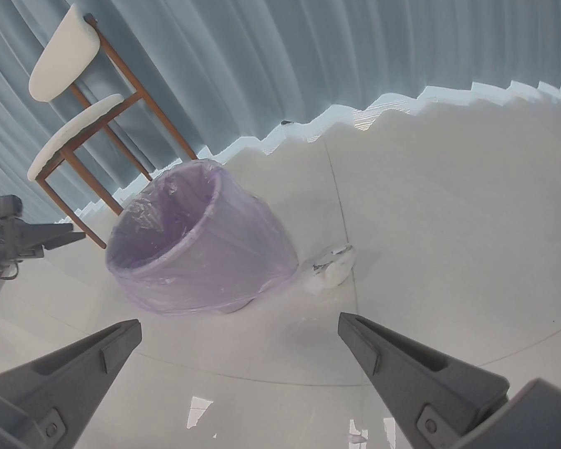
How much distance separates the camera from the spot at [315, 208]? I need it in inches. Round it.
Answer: About 20 inches.
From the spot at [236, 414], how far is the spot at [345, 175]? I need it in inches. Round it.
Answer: About 22 inches.
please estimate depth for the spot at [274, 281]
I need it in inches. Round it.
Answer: About 14 inches.
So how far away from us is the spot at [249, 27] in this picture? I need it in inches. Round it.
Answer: About 20 inches.
